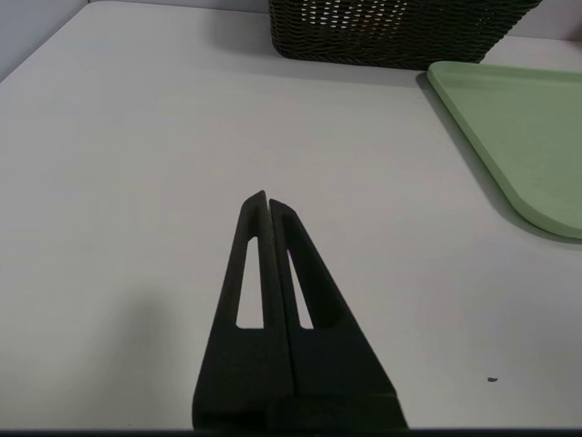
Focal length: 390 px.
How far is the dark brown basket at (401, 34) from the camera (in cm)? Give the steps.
Actual size ≈ 23.9 cm
Opposite edges: (272, 34), (504, 34)
Size in pixels = 504 - 272 = 232 px
Distance from the camera = focal length × actual size / size in pixels = 390 × 23.9 / 232 = 40.2 cm
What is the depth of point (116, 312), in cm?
19.8
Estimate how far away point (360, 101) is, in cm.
38.3
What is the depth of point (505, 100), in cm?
39.9
